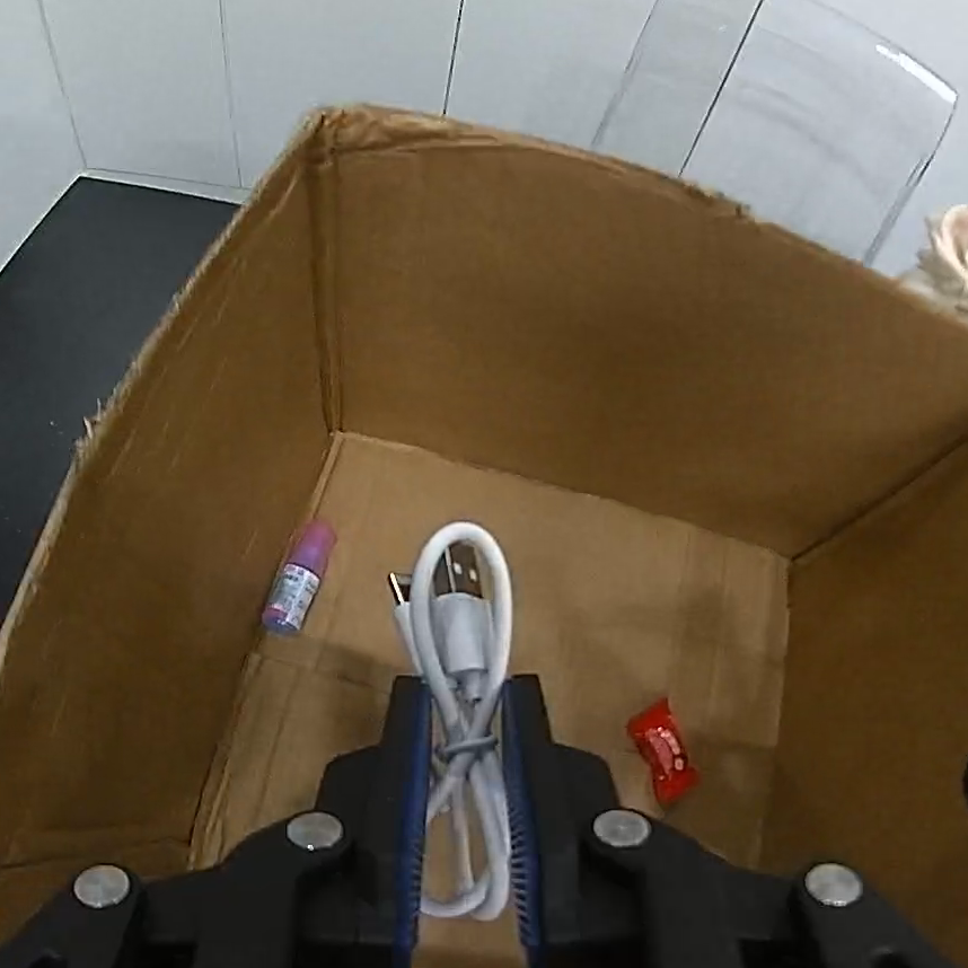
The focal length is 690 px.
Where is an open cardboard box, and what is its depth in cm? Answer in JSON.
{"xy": [562, 314], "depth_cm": 25.4}
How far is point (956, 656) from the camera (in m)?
0.218
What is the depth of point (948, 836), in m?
0.187
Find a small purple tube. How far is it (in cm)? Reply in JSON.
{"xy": [299, 579], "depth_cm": 32.2}
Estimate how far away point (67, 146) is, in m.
1.219
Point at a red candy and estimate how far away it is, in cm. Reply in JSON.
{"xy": [663, 750], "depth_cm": 30.7}
